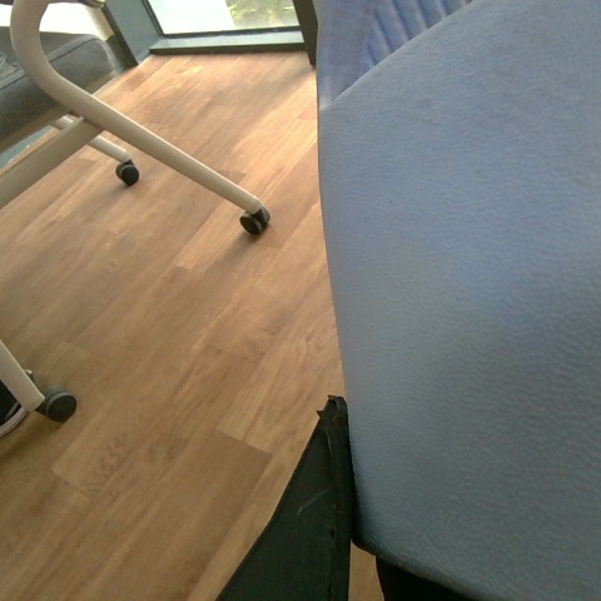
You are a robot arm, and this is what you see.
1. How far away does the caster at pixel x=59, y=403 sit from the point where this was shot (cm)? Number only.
80.5
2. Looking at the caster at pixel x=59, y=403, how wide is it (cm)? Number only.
4.9
